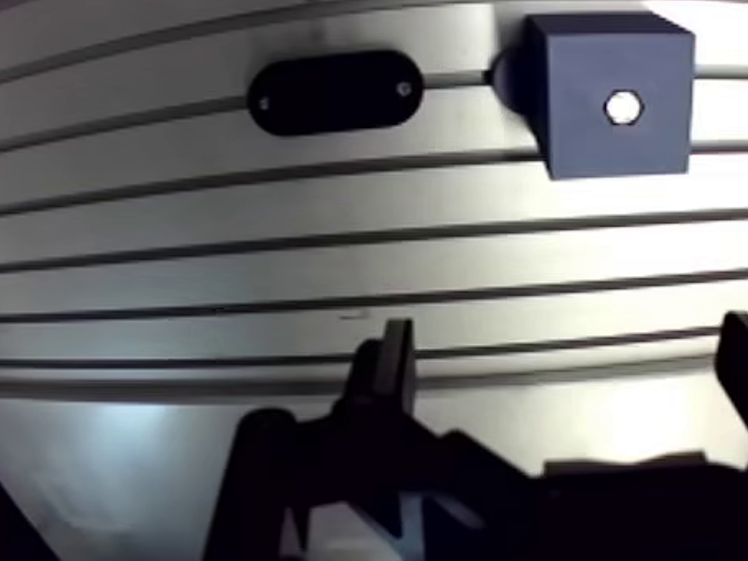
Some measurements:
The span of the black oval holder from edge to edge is 0.047m.
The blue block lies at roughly 0.292m from the camera.
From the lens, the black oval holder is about 0.348m away.
